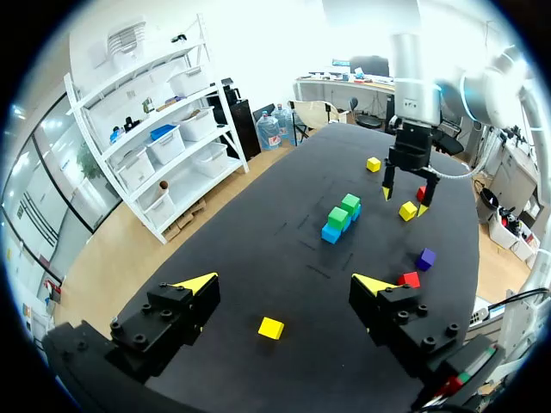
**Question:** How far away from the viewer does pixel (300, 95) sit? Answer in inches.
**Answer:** 92.7 in

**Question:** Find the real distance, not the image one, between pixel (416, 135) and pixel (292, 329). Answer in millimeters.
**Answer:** 407 mm

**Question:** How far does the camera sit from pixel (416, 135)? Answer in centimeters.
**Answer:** 24.5 cm

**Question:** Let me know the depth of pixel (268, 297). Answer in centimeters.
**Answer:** 30.4 cm

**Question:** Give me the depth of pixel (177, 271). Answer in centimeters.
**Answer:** 36.2 cm

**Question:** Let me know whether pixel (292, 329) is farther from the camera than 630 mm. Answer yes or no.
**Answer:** No

